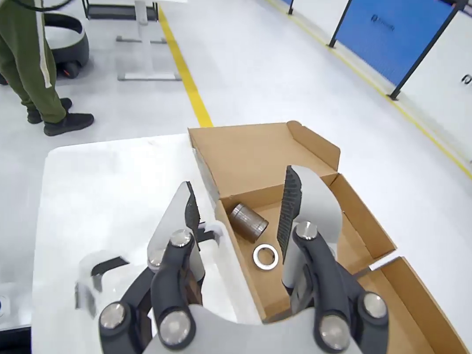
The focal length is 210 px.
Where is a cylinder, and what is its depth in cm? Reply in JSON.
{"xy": [247, 223], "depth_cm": 40.4}
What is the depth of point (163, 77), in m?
1.789
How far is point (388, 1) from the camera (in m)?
2.473
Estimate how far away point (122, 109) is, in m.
1.486
